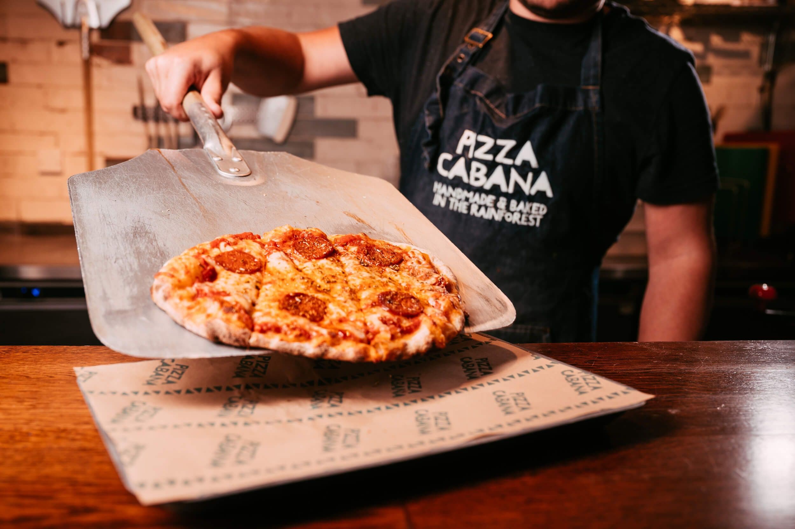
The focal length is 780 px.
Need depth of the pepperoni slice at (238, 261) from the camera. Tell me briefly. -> 28.1 inches, roughly.
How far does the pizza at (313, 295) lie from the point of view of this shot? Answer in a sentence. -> It's roughly 27.4 inches from the lens.
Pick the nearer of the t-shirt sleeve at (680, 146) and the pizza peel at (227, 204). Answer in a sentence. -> It looks like the pizza peel is nearer.
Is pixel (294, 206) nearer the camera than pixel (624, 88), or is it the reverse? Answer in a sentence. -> Pretty sure it's pixel (294, 206).
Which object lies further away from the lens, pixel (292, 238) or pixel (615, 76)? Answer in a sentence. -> Pixel (615, 76) is further.
